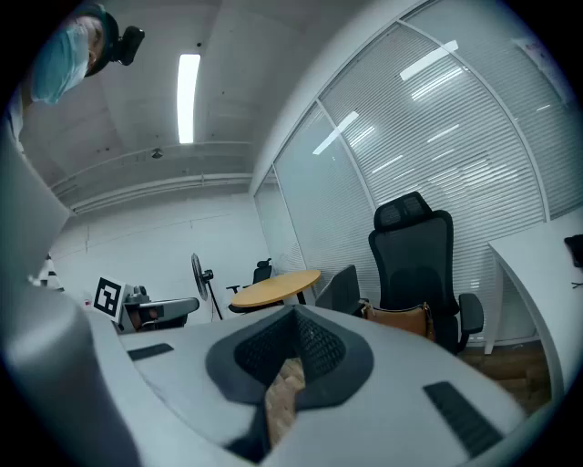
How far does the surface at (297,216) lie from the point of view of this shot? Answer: About 1.80 meters.
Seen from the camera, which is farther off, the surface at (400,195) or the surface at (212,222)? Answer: The surface at (212,222).
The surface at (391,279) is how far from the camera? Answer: About 0.75 meters.
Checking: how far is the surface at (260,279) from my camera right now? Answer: About 2.44 meters.
